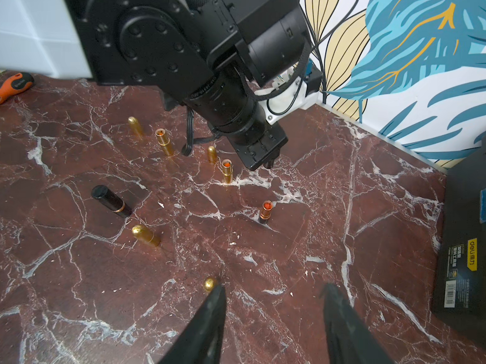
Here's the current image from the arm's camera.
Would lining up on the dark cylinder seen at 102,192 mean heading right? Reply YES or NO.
NO

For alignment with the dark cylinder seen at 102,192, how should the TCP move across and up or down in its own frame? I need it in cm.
left by 23.9 cm, down by 6.1 cm

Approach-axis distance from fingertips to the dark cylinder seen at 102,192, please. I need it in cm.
18.4 cm

